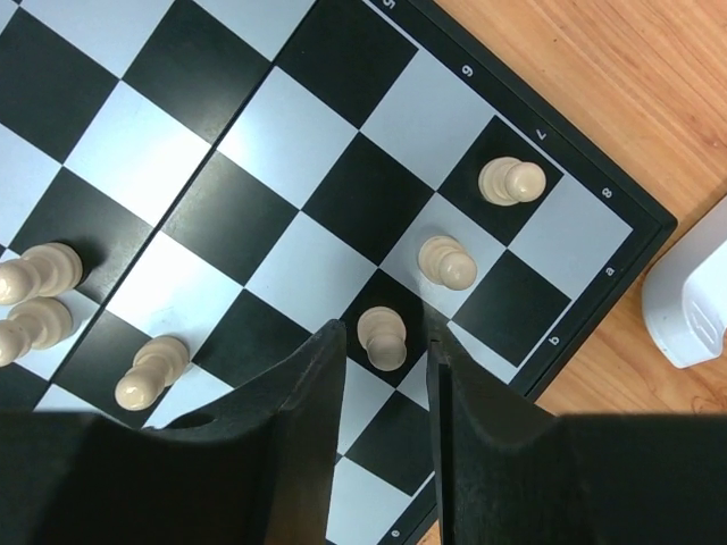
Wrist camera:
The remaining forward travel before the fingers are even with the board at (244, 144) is five centimetres.
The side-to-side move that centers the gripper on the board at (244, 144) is four centimetres to the left.
